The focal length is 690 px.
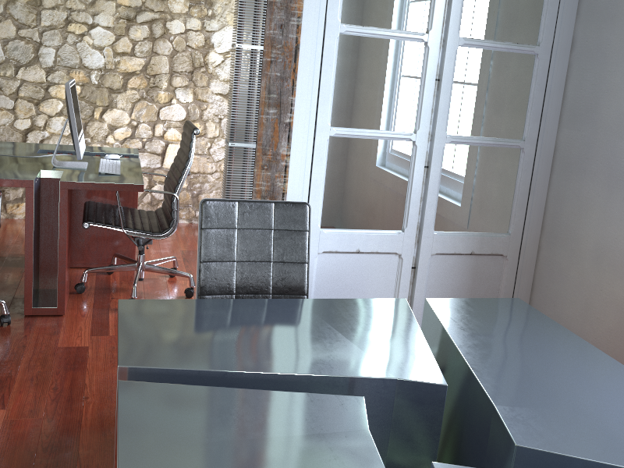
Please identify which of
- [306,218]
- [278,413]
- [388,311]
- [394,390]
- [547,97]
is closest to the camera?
[278,413]

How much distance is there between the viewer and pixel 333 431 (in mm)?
1546

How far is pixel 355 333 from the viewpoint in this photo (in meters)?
2.11

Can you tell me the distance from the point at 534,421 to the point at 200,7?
182 inches

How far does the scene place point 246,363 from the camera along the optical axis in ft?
6.02

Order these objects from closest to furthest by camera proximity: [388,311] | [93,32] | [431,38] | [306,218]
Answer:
[388,311] → [306,218] → [431,38] → [93,32]

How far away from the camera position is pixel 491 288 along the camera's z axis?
11.1 feet

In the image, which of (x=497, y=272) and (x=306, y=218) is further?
(x=497, y=272)

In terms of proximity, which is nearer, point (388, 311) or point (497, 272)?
point (388, 311)

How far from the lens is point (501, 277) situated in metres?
3.37

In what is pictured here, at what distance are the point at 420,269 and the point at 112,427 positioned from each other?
1497 mm

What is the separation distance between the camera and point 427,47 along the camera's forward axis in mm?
2956

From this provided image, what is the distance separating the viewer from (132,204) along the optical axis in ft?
14.7

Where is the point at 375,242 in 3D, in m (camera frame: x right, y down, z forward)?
(0.29, 0.04, 3.13)

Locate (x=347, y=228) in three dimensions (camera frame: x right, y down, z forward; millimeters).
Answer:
(159, -23, 3090)

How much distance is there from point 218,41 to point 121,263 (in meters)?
2.09

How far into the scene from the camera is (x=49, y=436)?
2.61 metres

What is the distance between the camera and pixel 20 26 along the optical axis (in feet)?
16.9

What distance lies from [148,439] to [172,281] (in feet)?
9.92

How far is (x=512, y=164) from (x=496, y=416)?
1.76 meters

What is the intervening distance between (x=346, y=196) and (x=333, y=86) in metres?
0.49

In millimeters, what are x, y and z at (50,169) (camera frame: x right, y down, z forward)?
(-1442, -355, 3789)

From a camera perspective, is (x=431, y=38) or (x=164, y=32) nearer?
(x=431, y=38)
